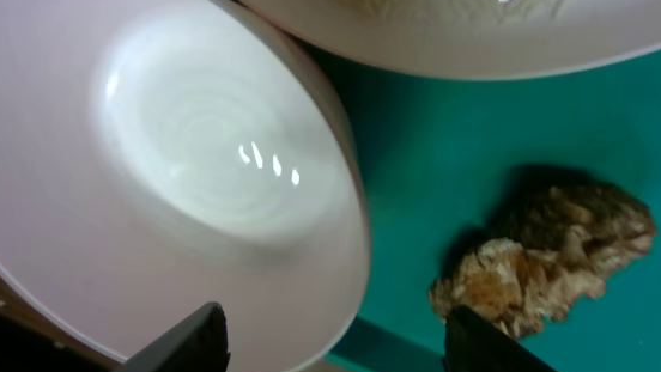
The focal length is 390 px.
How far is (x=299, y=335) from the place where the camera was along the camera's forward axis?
4.51 inches

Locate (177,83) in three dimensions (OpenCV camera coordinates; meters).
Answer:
(-0.050, -0.034, 0.126)

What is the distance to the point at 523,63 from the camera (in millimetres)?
88

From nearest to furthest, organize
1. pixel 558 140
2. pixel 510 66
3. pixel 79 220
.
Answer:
pixel 510 66 < pixel 558 140 < pixel 79 220

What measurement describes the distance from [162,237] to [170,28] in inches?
3.00

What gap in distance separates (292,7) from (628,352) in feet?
0.54

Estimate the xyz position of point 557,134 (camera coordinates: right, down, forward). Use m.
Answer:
(0.067, -0.015, 0.112)

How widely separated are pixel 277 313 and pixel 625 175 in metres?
0.12

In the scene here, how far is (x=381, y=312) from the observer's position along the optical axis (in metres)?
0.16

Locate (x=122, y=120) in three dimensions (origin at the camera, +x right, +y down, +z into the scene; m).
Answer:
(-0.073, -0.023, 0.135)

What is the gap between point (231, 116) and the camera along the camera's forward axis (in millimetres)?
128

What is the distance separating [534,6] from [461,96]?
2.9cm

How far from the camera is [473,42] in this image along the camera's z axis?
9.7cm

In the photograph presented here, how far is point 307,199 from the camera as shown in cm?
13.5

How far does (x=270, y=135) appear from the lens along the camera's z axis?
0.13 m

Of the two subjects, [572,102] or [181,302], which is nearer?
[572,102]

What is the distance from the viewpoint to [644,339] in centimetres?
13.6

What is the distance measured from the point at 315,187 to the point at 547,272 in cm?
7.4

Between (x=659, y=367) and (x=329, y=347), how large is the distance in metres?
0.13

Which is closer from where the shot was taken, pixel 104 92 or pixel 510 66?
pixel 510 66

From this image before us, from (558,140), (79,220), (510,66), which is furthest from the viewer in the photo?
(79,220)

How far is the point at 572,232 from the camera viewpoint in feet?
0.33

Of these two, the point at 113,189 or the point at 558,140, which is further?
the point at 113,189
